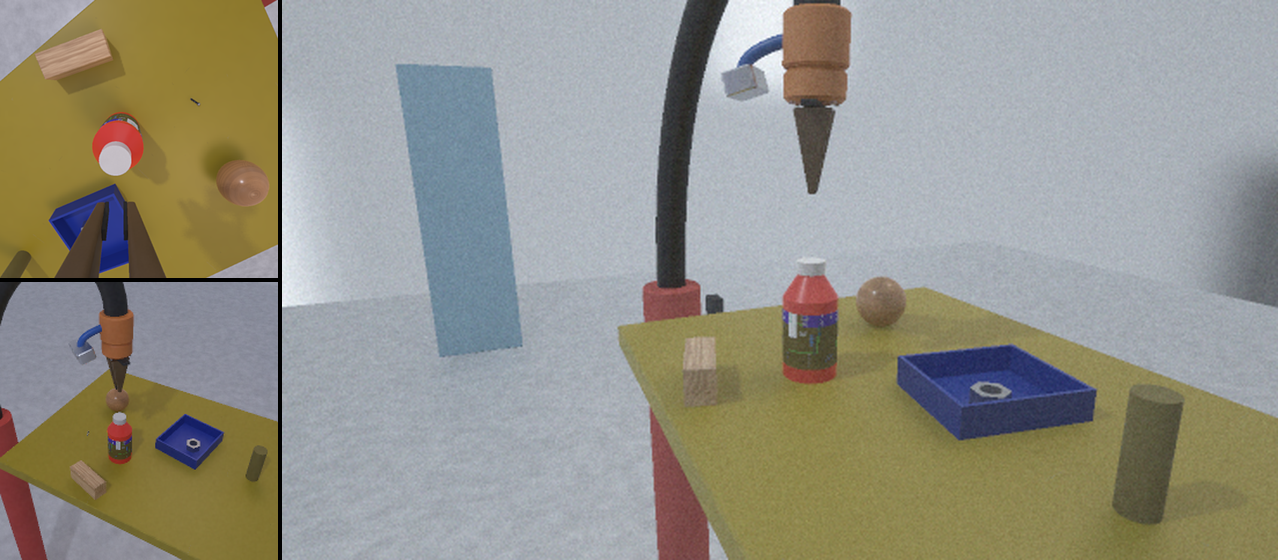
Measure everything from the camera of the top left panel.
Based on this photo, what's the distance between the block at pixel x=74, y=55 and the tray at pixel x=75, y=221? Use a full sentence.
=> Taking depth into account, the block at pixel x=74, y=55 and the tray at pixel x=75, y=221 are 27.4 centimetres apart.
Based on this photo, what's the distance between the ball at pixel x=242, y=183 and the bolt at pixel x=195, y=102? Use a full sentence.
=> Taking depth into account, the ball at pixel x=242, y=183 and the bolt at pixel x=195, y=102 are 12.7 centimetres apart.
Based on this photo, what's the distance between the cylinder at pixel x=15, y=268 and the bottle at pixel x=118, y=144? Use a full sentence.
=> Taking depth into account, the cylinder at pixel x=15, y=268 and the bottle at pixel x=118, y=144 are 32.9 centimetres apart.
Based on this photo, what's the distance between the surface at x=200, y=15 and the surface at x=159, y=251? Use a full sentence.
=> Taking depth into account, the surface at x=200, y=15 and the surface at x=159, y=251 are 39.5 centimetres apart.
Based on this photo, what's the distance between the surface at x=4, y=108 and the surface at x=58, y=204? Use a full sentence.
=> Taking depth into account, the surface at x=4, y=108 and the surface at x=58, y=204 are 18.1 centimetres apart.
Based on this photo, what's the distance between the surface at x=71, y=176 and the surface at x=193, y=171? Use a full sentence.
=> Taking depth into account, the surface at x=71, y=176 and the surface at x=193, y=171 are 20.3 centimetres apart.
